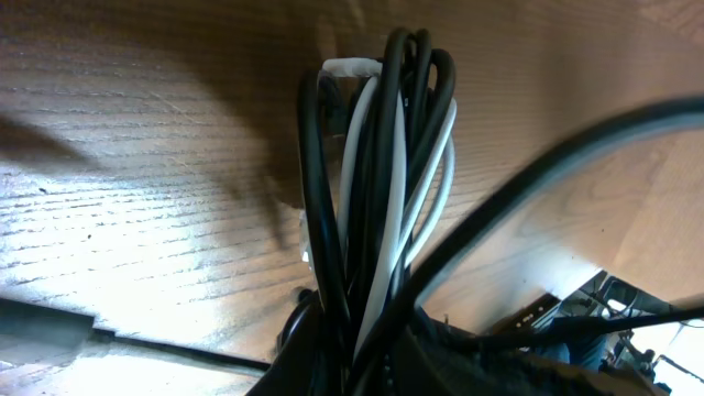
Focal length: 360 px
**Do you think pixel 219,45 or pixel 622,228 is closer to the camera?**
pixel 219,45

**Assess if pixel 570,117 is at a larger distance from the camera than pixel 398,46. Write 1 for yes and 0 for no.**
1

**I'd like to know which is nearer the camera: pixel 117,32 or pixel 294,163.**
pixel 117,32

